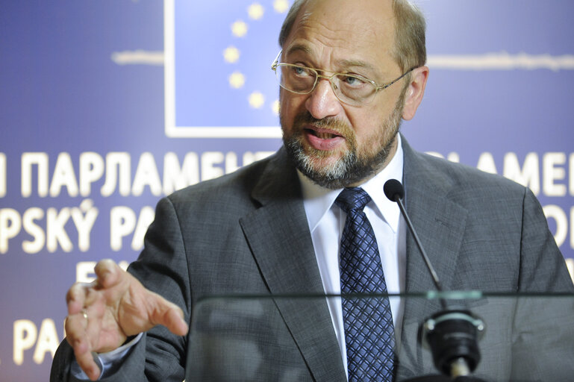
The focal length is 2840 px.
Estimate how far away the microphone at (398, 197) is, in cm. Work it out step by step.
Opposite edges: (393, 178), (437, 290)
Physical span across the line of sight ≈ 13.0 cm
Span in pixels = √((437 - 393)² + (290 - 178)²) = 120 px
Depth = focal length · physical span / span in pixels = 2840 · 13.0 / 120 = 307.7 cm
